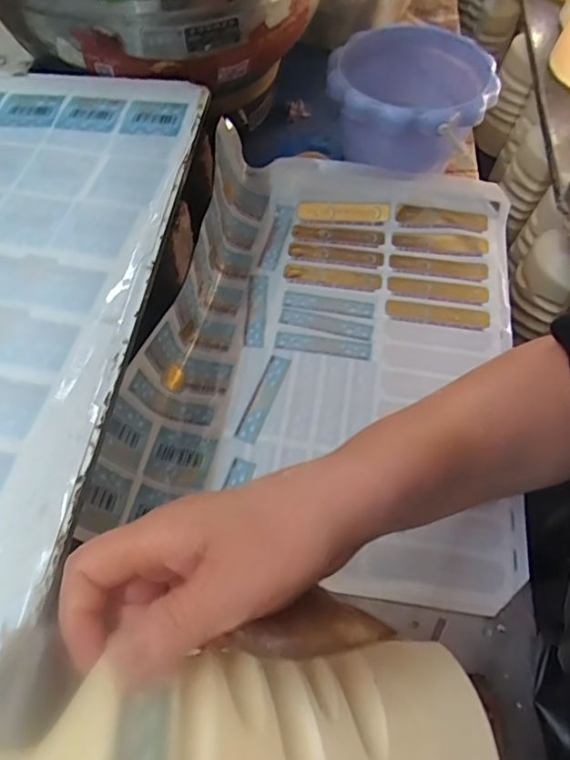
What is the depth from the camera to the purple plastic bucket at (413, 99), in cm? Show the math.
Opposite edges: (326, 89), (500, 89)
Actual size across the view ≈ 17.4 cm
Apparent size = 500 − 326 = 174 px
Focal length ≈ 530 px
Distance = focal length × actual size / apparent size = 530 × 17.4 / 174 = 53.0 cm
